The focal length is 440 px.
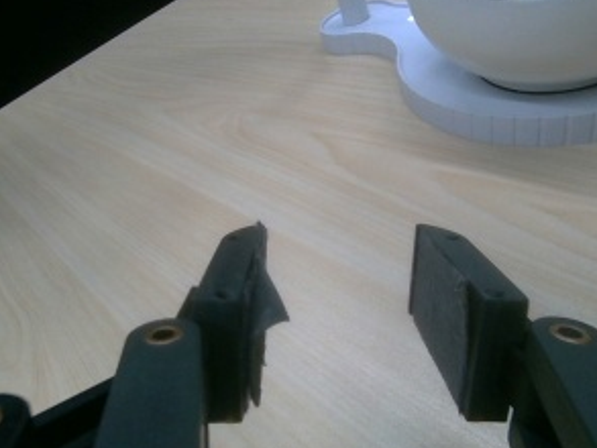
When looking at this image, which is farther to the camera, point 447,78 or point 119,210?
point 119,210

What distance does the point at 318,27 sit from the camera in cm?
38.4

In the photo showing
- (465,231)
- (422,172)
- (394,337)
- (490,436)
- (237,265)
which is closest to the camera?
(237,265)

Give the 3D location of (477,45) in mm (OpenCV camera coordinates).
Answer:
(74, -73, 182)

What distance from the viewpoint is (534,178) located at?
0.616ft

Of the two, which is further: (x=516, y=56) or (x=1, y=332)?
(x=1, y=332)

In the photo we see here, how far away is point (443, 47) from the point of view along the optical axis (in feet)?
0.67

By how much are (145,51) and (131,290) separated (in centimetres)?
36.4

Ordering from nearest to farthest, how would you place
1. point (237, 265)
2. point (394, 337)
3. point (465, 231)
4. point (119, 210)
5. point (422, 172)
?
point (237, 265) → point (394, 337) → point (465, 231) → point (422, 172) → point (119, 210)

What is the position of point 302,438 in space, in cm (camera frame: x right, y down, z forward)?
(0.1, 6.9, 14.2)

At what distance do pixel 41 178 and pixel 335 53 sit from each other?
0.25 metres

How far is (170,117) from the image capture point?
0.35m

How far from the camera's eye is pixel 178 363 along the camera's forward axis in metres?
0.06

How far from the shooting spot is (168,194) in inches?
10.68

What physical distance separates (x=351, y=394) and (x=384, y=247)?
0.07 metres

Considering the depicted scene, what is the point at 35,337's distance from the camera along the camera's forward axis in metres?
0.22

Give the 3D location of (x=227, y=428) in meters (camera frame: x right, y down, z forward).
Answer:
(-0.025, 0.071, 0.153)

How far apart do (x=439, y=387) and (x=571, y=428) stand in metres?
0.09

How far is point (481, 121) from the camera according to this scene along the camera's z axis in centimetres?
20.9

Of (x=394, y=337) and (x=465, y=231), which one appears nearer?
(x=394, y=337)

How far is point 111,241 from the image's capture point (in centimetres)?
25.6

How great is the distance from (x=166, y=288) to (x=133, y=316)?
0.02 m

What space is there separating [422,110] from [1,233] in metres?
0.29
